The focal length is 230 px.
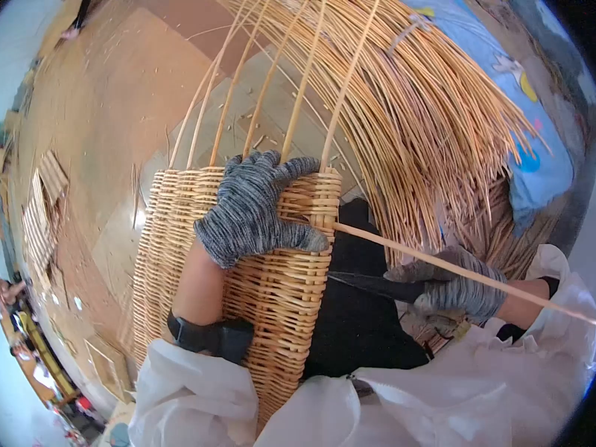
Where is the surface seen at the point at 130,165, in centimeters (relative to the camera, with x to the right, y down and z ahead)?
(-69.4, -25.5, 74.9)

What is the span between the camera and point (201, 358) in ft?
0.65

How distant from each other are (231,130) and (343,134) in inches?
14.02

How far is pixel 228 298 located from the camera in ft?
0.88

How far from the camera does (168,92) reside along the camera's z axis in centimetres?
68.7

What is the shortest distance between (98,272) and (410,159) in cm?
146.0

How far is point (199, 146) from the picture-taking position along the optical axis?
0.70m

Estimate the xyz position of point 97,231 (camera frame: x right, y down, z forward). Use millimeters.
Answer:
(-1011, 35, 832)

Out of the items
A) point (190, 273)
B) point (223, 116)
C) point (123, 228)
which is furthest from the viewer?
point (123, 228)

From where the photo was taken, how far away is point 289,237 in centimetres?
21.4

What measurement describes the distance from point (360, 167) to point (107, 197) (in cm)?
108.8

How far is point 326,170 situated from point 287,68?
2.022 feet

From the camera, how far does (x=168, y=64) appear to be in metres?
0.66

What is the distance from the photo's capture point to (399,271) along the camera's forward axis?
208 mm

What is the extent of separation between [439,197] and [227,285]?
25.77 inches

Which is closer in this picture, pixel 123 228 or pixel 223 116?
pixel 223 116

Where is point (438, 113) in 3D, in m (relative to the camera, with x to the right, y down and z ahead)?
(0.426, -0.325, 0.532)

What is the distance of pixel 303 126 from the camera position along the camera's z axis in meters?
0.68

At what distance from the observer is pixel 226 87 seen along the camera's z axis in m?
0.66

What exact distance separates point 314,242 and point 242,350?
16.5 cm

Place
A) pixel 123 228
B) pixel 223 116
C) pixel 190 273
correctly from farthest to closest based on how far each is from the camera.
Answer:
pixel 123 228 → pixel 223 116 → pixel 190 273
